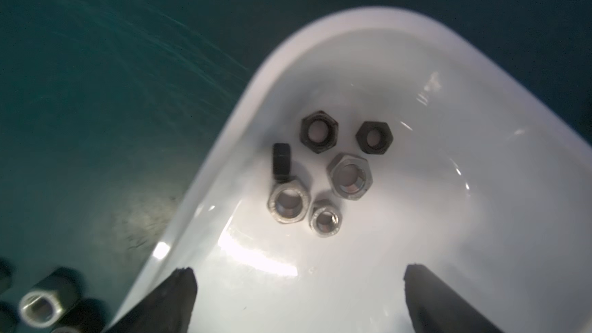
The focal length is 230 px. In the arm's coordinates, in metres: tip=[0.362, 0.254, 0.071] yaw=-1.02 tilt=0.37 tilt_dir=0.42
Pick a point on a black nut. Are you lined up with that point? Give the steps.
Black nut: pixel (324, 143)
Spot straight below the gripper: (298, 237)
Gap right in the image ≈ 0.014 m
Gap up in the image ≈ 0.057 m
Image right, in the arm's axes = (cos(yaw), sin(yaw)) = (cos(-1.02), sin(-1.02)) = (0.523, -0.852)
Image up, in the arm's axes = (-sin(yaw), cos(yaw)) = (0.852, 0.523)
Move = gap right × image right + gap up × image up = 0.014 × (0.523, -0.852) + 0.057 × (0.852, 0.523) = (0.056, 0.018) m
New position = tip + move = (0.362, 0.254) + (0.056, 0.018) = (0.418, 0.272) m
Distance to move = √(0.056² + 0.018²) = 0.059 m
Lined up (within 0.02 m)? 0.059 ≥ 0.02, so no
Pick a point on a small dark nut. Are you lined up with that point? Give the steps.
Small dark nut: pixel (281, 163)
Spot straight below the gripper: (298, 237)
Gap right in the image ≈ -0.010 m
Gap up in the image ≈ 0.046 m
Image right, in the arm's axes = (cos(yaw), sin(yaw)) = (cos(-1.02), sin(-1.02)) = (0.523, -0.852)
Image up, in the arm's axes = (-sin(yaw), cos(yaw)) = (0.852, 0.523)
Move = gap right × image right + gap up × image up = -0.010 × (0.523, -0.852) + 0.046 × (0.852, 0.523) = (0.034, 0.033) m
New position = tip + move = (0.362, 0.254) + (0.034, 0.033) = (0.396, 0.287) m
Distance to move = √(0.034² + 0.033²) = 0.047 m
Lined up (within 0.02 m)? 0.047 ≥ 0.02, so no
